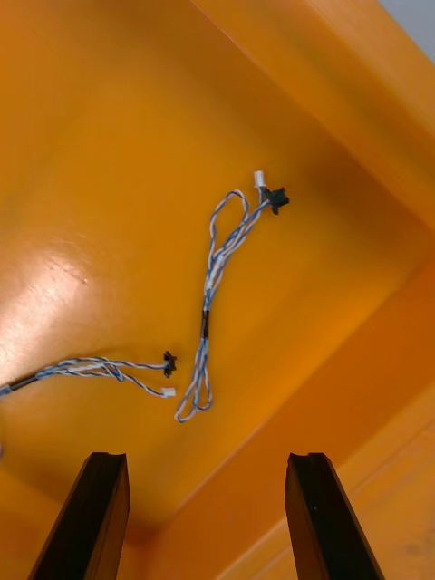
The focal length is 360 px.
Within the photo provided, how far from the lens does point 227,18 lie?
0.168 m

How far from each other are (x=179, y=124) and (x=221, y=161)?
29 millimetres

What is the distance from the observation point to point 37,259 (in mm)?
204

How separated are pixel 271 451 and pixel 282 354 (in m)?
0.060

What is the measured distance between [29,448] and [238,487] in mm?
144

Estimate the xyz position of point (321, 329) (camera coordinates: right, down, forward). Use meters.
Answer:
(0.069, 0.024, 0.221)

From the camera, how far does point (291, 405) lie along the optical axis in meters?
0.231

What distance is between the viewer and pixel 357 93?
14.3 centimetres

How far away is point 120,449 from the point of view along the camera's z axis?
244 millimetres

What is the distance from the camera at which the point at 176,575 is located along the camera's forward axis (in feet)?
0.732

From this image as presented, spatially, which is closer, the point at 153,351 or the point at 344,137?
the point at 344,137

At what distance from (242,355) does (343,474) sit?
0.274 feet

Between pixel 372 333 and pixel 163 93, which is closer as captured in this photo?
pixel 163 93

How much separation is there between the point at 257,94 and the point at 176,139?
0.156ft

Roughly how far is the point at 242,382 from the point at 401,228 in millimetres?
133

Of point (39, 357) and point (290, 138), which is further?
point (39, 357)

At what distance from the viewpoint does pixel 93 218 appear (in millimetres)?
198

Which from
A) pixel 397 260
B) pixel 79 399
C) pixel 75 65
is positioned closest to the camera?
pixel 75 65

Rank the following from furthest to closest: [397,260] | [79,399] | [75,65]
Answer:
[79,399] → [397,260] → [75,65]

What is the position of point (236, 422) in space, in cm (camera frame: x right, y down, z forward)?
(1.8, 8.9, 23.9)

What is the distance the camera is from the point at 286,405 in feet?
0.766

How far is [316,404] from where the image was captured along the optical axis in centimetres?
21.2

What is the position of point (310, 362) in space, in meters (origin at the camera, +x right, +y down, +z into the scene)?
(0.064, 0.047, 0.227)
